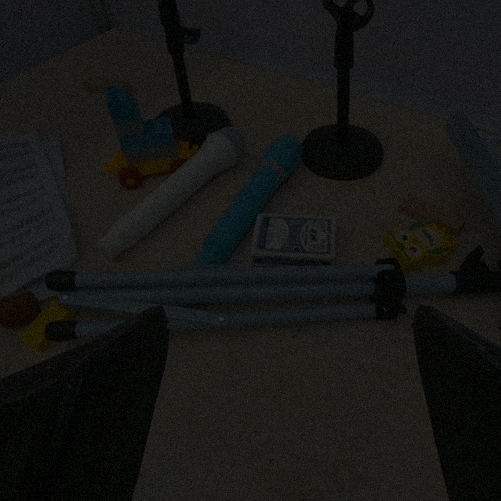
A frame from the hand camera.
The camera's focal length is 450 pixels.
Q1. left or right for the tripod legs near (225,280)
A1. left

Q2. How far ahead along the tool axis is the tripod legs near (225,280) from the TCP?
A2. roughly 17.0 cm

